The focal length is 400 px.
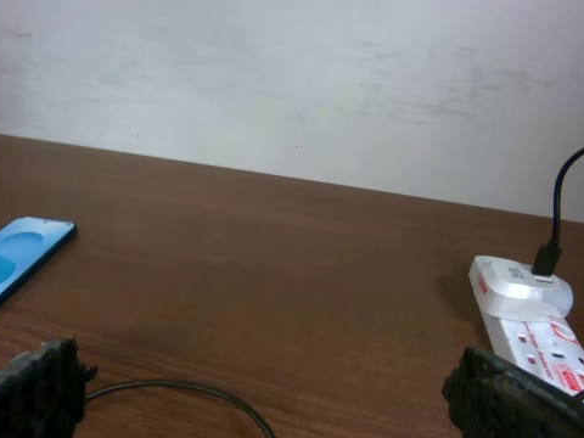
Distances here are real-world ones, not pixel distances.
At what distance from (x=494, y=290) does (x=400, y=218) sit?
0.220 m

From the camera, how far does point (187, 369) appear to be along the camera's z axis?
0.970ft

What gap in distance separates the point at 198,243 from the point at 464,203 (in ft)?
1.339

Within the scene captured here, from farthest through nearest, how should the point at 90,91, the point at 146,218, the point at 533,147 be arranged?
the point at 90,91
the point at 533,147
the point at 146,218

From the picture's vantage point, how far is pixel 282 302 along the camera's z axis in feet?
1.230

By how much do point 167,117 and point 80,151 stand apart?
0.165 m

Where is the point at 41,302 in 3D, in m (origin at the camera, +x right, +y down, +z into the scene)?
(-0.222, 0.074, 0.337)

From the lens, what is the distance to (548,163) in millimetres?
572

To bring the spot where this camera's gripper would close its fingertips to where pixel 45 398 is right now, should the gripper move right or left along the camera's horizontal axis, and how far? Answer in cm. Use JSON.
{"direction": "left", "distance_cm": 4.6}

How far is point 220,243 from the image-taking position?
17.70 inches

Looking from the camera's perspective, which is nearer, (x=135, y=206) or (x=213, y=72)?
(x=135, y=206)

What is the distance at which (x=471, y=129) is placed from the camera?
0.566 m

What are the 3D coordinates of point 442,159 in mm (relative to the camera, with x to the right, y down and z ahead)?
(220, -87, 593)

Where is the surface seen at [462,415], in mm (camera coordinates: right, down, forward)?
(40, 46, 95)

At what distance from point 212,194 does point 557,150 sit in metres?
0.485

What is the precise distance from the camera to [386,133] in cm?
58.5

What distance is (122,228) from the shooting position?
456 mm

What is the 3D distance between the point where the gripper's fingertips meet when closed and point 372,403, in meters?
0.227

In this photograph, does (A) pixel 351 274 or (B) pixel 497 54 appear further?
(B) pixel 497 54

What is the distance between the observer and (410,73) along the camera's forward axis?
54.1 cm

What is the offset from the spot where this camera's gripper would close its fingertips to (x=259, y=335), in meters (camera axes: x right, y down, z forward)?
(-0.022, 0.064, 0.239)

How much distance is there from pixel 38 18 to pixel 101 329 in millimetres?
529

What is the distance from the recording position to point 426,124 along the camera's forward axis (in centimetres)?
57.1

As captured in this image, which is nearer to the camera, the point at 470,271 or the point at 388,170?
the point at 470,271

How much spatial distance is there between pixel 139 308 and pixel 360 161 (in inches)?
15.61

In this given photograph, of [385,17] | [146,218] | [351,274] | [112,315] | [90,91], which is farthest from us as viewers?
[90,91]

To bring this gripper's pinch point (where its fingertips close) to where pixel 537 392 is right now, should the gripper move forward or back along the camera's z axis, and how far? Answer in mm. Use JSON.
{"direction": "back", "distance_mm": 24}
